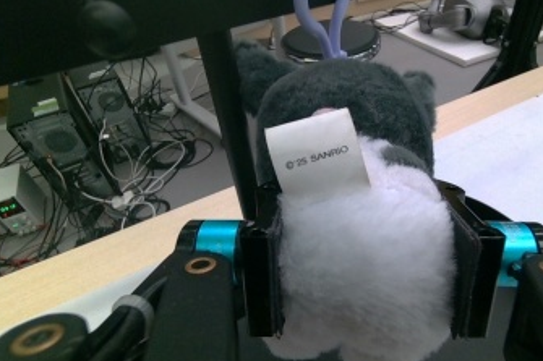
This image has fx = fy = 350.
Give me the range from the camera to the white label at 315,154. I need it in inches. Approximately 3.3 inches.
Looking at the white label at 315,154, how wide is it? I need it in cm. I'd say 2.1 centimeters.
